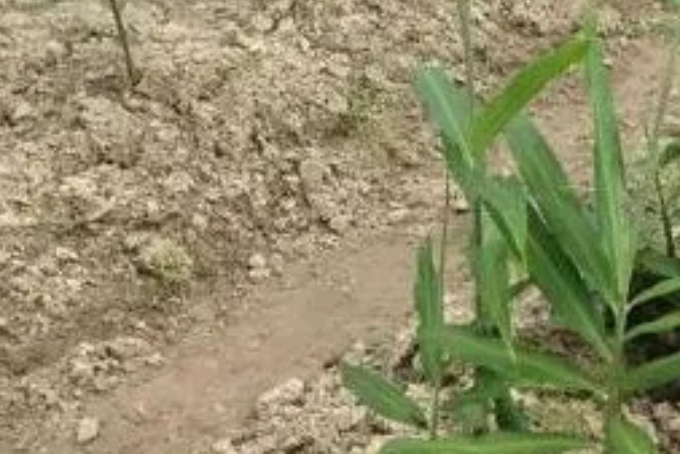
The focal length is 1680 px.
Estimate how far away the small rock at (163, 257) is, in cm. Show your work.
Endpoints: (132, 261), (194, 261)
True size ≈ 11.8 cm
Size in pixels = 194 - 132 = 62 px
Distance from the camera = focal length · true size / size in pixels = 1680 · 11.8 / 62 = 319.7 cm
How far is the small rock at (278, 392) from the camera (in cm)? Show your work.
Endpoints: (255, 406), (306, 384)
True size ≈ 9.4 cm
Size in pixels = √((306 - 255)² + (406 - 384)²) = 56 px
Distance from the camera = focal length · true size / size in pixels = 1680 · 9.4 / 56 = 282.0 cm
